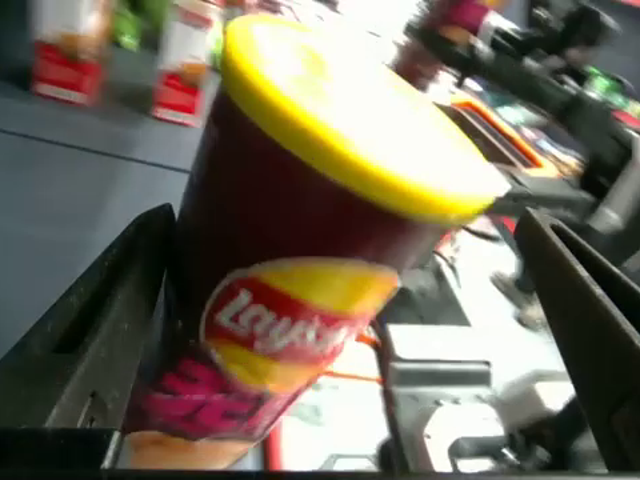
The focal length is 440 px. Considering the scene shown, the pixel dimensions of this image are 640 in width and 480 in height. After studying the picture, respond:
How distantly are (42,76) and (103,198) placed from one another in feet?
0.606

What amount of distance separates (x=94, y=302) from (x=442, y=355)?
21.16 inches

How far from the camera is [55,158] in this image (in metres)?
0.383

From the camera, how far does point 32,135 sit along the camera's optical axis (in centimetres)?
39.7

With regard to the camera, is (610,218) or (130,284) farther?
(610,218)

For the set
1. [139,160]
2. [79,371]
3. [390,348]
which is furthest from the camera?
[390,348]

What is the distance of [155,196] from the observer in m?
0.387

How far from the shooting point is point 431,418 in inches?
19.90

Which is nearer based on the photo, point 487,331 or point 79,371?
point 79,371

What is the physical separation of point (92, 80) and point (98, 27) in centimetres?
5.5

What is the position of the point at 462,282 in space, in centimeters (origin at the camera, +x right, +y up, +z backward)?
(23.6, -7.0, -72.8)

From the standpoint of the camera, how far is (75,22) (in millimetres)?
417

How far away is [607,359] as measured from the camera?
90 millimetres

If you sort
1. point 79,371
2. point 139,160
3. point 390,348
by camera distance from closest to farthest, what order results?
point 79,371, point 139,160, point 390,348

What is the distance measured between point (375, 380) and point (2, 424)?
1.741 ft

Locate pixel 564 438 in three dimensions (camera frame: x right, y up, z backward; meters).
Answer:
(0.253, -0.205, -0.451)

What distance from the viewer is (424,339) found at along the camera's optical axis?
0.580 metres

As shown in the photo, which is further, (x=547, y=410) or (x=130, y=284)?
(x=547, y=410)

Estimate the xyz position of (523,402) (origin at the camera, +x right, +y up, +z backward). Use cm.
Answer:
(24.4, -19.4, -52.3)

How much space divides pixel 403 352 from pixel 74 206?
1.320ft

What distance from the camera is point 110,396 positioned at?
85 mm

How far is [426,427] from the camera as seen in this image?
0.496 m

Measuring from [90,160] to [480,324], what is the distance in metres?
0.560
